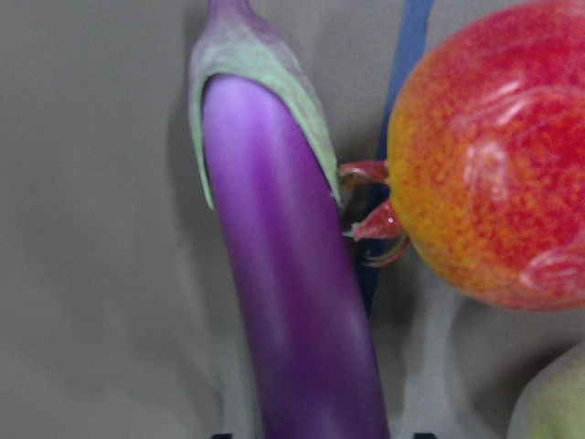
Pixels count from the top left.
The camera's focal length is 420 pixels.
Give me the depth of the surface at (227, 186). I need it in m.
Approximately 0.128 metres

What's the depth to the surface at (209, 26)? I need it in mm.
Approximately 133 millimetres

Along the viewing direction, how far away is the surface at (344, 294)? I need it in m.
Approximately 0.129 metres

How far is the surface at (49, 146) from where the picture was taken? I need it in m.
Approximately 0.146 metres

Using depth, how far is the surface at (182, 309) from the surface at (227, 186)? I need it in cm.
Approximately 5.6 centimetres

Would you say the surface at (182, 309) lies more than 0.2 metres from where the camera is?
No

